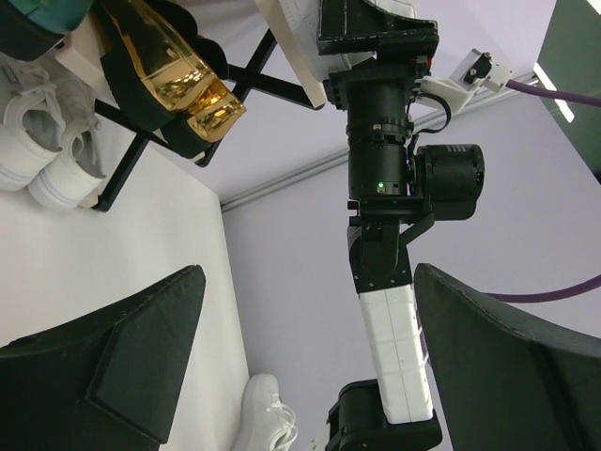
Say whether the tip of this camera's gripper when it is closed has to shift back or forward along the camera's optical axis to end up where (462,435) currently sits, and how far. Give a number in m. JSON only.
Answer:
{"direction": "back", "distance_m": 0.047}

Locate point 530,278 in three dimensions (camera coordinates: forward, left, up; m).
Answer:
(0.829, -0.512, -0.120)

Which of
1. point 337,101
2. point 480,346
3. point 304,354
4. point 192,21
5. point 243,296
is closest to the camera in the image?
point 480,346

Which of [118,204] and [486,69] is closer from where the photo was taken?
[486,69]

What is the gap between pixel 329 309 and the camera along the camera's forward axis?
0.955 meters

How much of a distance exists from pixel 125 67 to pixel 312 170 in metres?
0.735

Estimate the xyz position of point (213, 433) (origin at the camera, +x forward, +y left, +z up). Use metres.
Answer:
(0.705, 0.178, -0.402)

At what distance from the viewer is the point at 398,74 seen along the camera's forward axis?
33.1cm

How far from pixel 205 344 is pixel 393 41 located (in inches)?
27.05

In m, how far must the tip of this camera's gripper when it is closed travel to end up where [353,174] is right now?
0.216

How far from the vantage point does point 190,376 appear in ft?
2.287

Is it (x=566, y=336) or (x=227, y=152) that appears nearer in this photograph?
(x=566, y=336)

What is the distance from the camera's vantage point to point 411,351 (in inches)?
15.37

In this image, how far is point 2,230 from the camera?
46.0cm

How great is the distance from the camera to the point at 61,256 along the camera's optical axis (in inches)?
20.76

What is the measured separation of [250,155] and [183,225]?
26.4 centimetres

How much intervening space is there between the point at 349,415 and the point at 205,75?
43.4 cm

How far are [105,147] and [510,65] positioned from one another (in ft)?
3.096

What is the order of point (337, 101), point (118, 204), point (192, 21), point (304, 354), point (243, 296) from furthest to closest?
point (243, 296)
point (304, 354)
point (118, 204)
point (192, 21)
point (337, 101)

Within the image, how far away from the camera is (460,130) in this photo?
3.253ft

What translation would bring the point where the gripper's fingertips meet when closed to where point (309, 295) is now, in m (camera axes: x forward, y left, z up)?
(0.835, -0.010, -0.167)

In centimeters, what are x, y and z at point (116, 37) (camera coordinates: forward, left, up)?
(38.9, 20.2, 20.2)

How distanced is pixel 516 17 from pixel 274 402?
98.4 cm

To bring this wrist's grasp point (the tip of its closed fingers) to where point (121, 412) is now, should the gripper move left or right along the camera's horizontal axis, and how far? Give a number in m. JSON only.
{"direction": "left", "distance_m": 0.044}

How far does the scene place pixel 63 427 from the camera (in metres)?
0.069

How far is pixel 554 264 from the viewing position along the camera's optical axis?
82.1cm

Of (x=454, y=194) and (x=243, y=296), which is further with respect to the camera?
(x=243, y=296)
